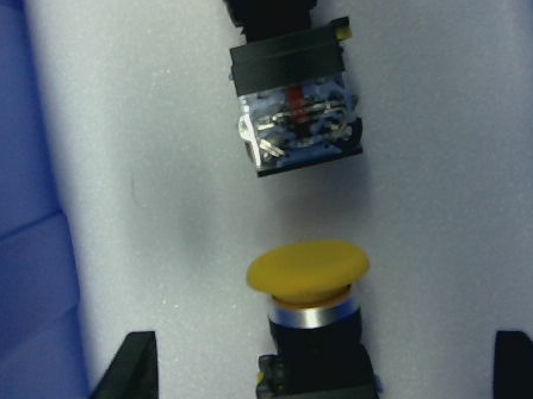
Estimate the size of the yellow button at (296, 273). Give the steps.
Actual size ~ 3.7 cm
Endpoints: (247, 273), (364, 273)
Size in pixels = 364 - 247 = 117 px
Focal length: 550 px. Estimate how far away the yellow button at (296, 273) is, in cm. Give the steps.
Distance = focal length * actual size / size in pixels = 550 * 3.7 / 117 = 17.4 cm
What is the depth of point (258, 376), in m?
0.181
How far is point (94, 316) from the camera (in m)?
0.198
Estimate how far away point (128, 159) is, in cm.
19.4
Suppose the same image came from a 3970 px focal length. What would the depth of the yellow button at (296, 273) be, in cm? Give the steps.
Distance = focal length * actual size / size in pixels = 3970 * 3.7 / 117 = 125.5 cm
